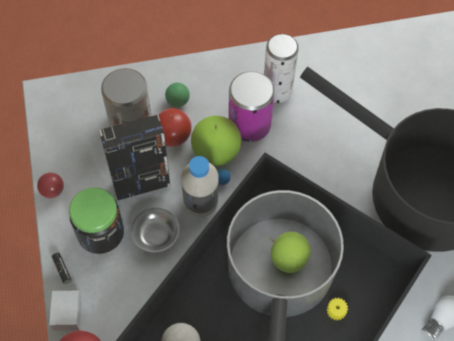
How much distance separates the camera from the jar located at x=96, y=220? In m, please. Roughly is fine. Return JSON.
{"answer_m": 1.16}
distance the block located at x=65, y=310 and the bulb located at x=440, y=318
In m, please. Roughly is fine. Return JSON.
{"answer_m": 0.55}
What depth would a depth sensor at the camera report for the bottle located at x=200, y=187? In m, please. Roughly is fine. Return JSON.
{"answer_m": 1.19}
